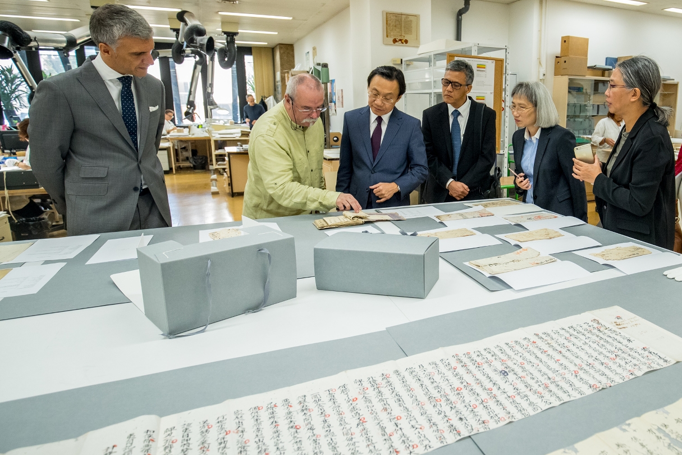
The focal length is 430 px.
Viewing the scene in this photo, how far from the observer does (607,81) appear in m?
7.05

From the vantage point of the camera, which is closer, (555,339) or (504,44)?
(555,339)

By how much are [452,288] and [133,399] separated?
33.5 inches

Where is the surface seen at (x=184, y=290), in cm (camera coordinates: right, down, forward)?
(-37, 15, 102)

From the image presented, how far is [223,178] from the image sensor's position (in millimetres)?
8184

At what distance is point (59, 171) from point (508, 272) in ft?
6.31

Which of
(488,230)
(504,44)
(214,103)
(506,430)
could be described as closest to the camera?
(506,430)

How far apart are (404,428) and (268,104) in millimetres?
10147

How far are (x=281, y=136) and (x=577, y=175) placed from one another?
1.39 m

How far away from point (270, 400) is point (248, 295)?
412mm

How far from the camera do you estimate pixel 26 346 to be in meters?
0.98

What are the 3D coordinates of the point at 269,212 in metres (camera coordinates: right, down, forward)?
(-0.37, -0.08, 2.20)

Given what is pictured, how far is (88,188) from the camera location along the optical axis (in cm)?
192

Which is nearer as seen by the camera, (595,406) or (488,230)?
(595,406)

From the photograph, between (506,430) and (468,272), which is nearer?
(506,430)

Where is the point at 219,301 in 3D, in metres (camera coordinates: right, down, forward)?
(-0.31, 0.19, 1.09)

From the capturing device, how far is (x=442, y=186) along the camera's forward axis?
2811mm

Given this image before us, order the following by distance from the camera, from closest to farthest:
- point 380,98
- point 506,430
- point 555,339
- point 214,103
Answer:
point 506,430
point 555,339
point 380,98
point 214,103

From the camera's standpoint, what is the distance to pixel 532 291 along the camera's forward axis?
1.19 meters

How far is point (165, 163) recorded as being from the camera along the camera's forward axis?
9.20 metres

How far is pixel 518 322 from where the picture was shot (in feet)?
3.38

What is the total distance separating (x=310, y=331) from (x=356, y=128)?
1.59 metres

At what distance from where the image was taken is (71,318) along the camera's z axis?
1106 millimetres
